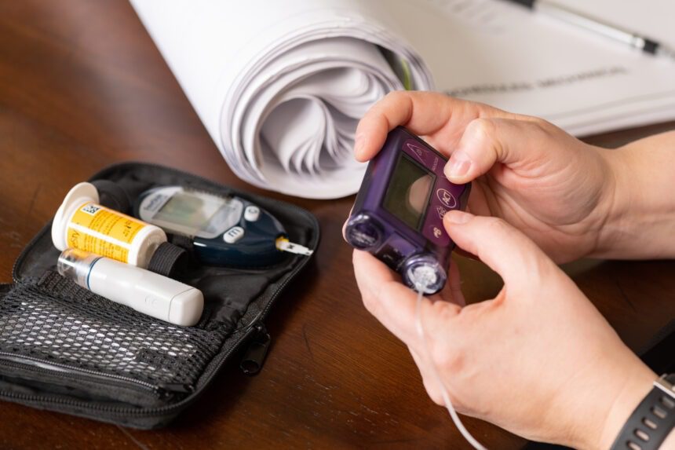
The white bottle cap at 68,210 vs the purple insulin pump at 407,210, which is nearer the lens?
That would be the purple insulin pump.
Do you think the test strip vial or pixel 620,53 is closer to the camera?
Going with the test strip vial.
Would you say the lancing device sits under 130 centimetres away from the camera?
Yes.
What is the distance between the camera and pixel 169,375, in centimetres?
I'd say 52 centimetres.
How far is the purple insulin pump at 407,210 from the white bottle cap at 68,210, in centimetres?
It's about 20 centimetres.
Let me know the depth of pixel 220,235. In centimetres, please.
Around 59 centimetres.
